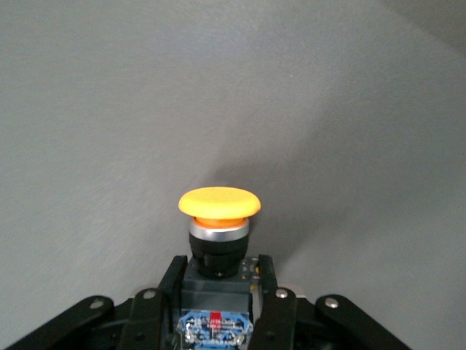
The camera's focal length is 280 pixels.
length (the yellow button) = 3.8 cm.
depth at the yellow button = 12.4 cm.
